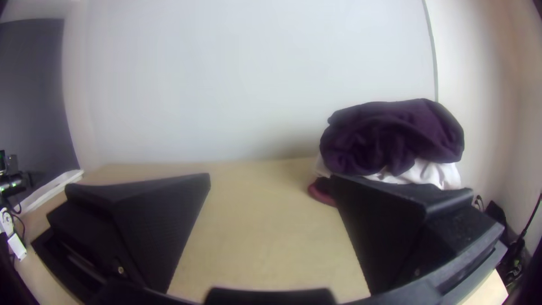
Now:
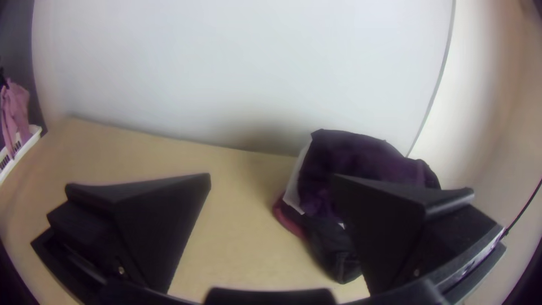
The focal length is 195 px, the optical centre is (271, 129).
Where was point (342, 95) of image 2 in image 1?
[353, 94]
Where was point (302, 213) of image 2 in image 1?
[332, 177]
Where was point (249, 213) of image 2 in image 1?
[287, 197]
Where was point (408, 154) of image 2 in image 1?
hidden
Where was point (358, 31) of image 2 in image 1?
[346, 36]
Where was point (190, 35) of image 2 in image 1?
[215, 75]
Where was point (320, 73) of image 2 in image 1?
[328, 81]
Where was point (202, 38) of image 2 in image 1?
[226, 76]
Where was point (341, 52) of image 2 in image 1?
[339, 57]
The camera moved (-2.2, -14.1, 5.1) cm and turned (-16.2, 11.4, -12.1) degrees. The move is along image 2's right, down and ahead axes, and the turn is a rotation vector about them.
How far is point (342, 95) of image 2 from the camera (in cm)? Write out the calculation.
Match in image 1: (353, 94)
Lens distortion: too large to triangulate
Estimated depth: about 56.4 cm
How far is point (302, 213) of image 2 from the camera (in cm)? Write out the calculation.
Match in image 1: (332, 177)
Lens distortion: too large to triangulate
Estimated depth: about 31.1 cm
